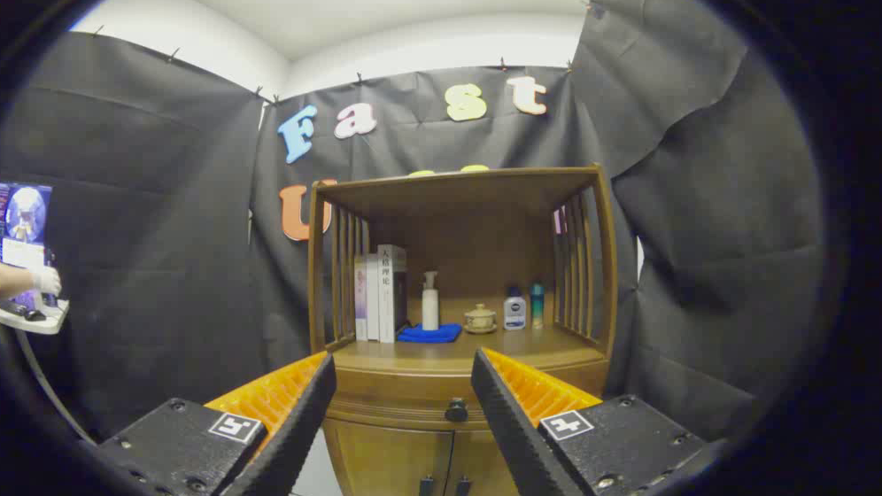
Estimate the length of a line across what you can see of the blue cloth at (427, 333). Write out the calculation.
True size ≈ 14.8 cm
Endpoints: (398, 333), (459, 333)
Size in pixels = 459 - 398 = 61 px
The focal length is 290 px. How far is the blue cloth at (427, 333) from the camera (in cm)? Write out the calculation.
Distance from the camera = focal length × true size / size in pixels = 290 × 14.8 / 61 = 70.4 cm
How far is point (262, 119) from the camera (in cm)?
141.0
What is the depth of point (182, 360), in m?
0.736
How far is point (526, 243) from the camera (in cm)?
76.8
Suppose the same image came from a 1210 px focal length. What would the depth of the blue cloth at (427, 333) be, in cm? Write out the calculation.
Distance from the camera = focal length × true size / size in pixels = 1210 × 14.8 / 61 = 293.6 cm
